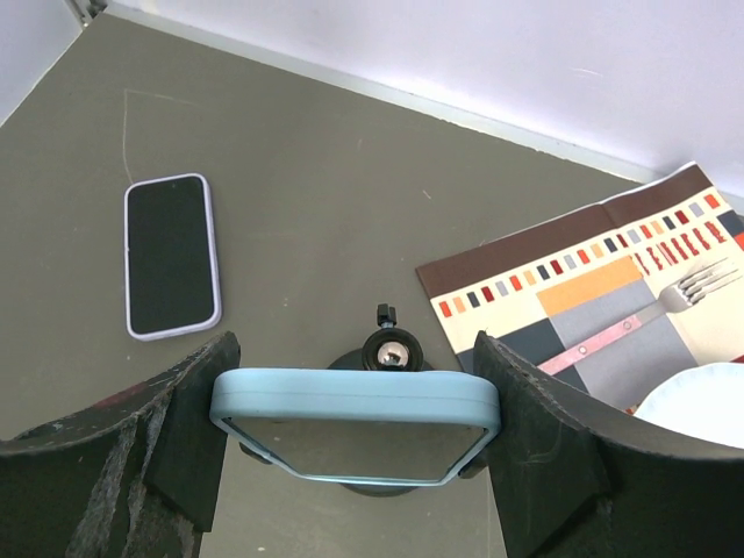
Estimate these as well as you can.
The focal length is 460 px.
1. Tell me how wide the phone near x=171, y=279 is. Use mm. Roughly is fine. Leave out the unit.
77
